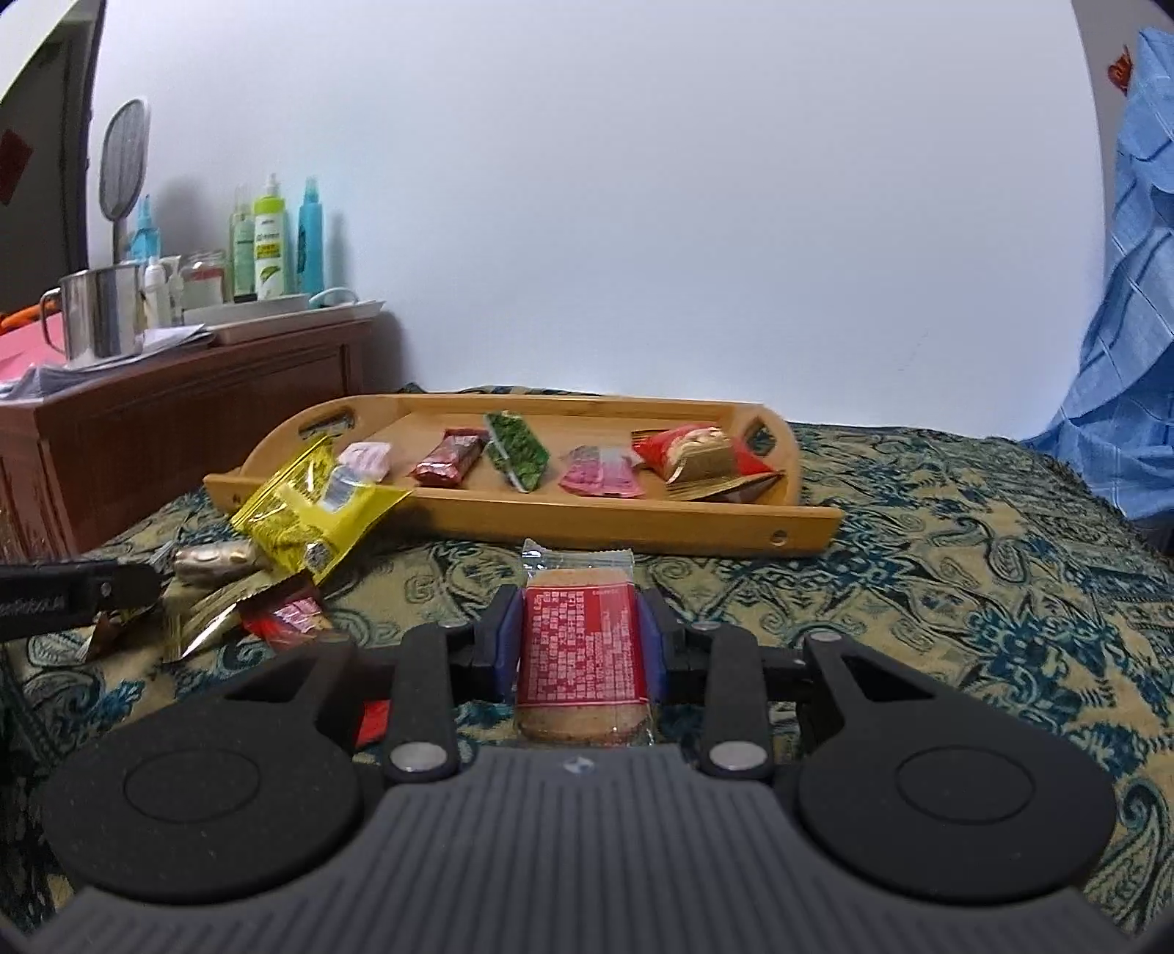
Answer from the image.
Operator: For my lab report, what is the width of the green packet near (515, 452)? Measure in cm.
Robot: 3.1 cm
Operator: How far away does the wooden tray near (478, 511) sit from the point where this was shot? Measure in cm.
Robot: 27.0 cm
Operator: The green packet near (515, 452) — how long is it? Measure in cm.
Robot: 5.2 cm
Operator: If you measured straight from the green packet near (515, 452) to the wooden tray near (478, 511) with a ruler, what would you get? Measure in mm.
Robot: 61 mm
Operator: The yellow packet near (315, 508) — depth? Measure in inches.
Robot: 9.9 in
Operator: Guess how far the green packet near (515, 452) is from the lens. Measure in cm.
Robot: 32.1 cm
